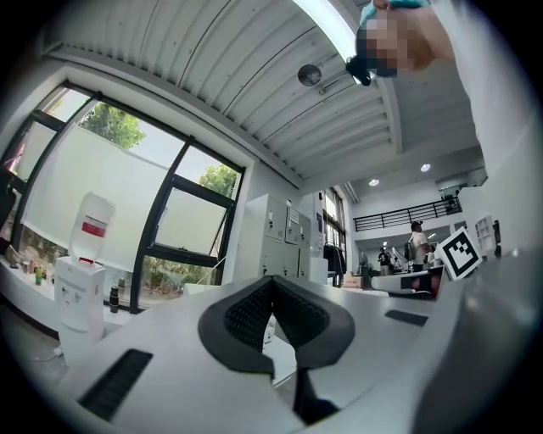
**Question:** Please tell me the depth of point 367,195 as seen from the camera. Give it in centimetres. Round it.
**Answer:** I'd say 660 centimetres.

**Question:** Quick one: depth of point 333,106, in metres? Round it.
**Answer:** 1.22 metres from the camera.

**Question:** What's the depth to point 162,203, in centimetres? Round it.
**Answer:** The depth is 114 centimetres.

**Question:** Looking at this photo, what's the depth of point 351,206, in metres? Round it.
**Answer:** It's about 7.09 metres away.

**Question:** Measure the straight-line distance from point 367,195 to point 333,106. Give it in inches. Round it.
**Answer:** Somewhere around 291 inches.

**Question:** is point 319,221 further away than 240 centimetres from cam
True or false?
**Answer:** true

